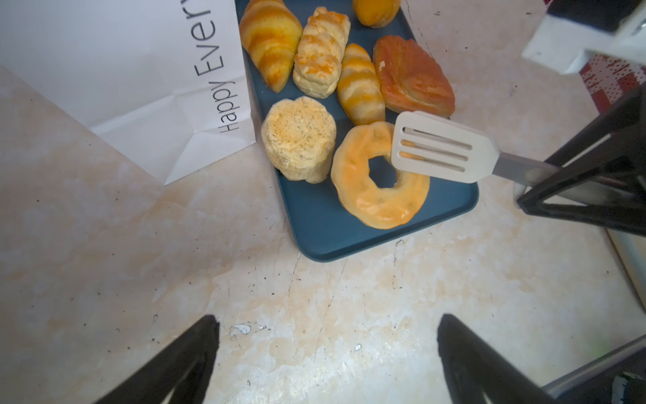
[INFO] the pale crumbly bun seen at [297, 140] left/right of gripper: left
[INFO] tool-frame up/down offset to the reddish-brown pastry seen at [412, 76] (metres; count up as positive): 0.09
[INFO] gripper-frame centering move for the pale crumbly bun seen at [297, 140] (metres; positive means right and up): (-0.03, 0.03)
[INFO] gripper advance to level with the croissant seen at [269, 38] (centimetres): 27
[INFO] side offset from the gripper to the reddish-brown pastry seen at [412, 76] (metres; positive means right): 0.12
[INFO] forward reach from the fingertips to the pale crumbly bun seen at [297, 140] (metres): 0.18
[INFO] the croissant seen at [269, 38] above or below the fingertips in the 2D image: above
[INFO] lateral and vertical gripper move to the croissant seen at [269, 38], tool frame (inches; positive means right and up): (-3, 5)
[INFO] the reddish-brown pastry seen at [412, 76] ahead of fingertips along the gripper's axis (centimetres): 27
